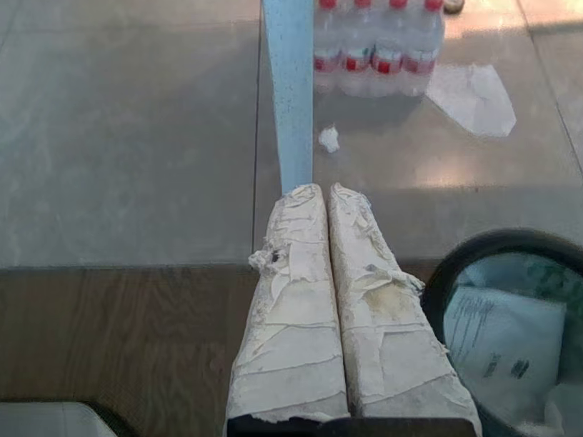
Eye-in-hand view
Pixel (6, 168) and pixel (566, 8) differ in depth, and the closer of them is pixel (6, 168).
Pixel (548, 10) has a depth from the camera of 1118 millimetres.
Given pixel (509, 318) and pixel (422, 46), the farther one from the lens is pixel (422, 46).
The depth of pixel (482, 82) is 1003 millimetres.
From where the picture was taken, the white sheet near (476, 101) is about 978 millimetres away.
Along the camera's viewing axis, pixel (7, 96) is 1002 millimetres out.
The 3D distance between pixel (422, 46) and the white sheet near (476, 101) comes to 183 millimetres.
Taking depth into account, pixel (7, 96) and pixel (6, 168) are 203 millimetres apart.
